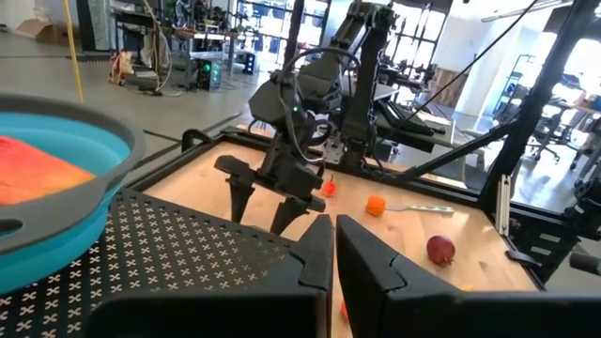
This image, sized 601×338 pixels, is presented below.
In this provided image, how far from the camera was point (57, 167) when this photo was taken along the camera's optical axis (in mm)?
222

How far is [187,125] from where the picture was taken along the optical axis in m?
3.368

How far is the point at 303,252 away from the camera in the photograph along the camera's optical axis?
2.97 inches

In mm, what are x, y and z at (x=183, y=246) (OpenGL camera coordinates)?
(-100, -62, -253)

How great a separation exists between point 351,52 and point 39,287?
50.2 cm

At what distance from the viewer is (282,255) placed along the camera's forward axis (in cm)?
26.9

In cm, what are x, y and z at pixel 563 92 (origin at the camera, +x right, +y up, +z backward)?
(373.1, 113.9, -429.6)

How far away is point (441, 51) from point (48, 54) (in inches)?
246.13

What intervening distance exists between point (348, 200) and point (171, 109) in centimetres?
361.9

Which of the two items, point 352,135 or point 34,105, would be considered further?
point 352,135

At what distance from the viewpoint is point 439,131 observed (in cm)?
118.4

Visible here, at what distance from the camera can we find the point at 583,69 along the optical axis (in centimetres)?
410.0

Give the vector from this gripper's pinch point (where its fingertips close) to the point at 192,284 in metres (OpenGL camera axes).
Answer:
(-0.091, -0.062, -0.110)

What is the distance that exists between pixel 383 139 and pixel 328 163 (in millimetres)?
439

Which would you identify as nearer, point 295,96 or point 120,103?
point 295,96

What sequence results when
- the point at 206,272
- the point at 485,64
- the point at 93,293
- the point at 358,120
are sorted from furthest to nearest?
the point at 485,64 → the point at 358,120 → the point at 206,272 → the point at 93,293

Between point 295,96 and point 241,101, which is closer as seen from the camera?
point 295,96

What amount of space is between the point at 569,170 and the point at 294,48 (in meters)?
5.133

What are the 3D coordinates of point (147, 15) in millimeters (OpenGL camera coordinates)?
(-2138, 2160, -4149)

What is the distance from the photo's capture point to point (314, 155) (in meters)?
0.856

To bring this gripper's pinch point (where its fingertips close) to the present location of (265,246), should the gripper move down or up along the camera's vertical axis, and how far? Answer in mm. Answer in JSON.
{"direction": "down", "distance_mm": 48}

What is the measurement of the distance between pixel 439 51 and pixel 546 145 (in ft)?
6.946

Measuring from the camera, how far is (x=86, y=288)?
0.197 meters

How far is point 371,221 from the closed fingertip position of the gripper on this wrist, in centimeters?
53.9

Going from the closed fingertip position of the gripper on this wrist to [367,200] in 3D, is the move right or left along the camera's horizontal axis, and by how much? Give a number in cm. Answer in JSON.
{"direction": "right", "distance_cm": 12.9}

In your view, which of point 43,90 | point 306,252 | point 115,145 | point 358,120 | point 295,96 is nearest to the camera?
point 306,252

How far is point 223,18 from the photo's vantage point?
17.219 feet
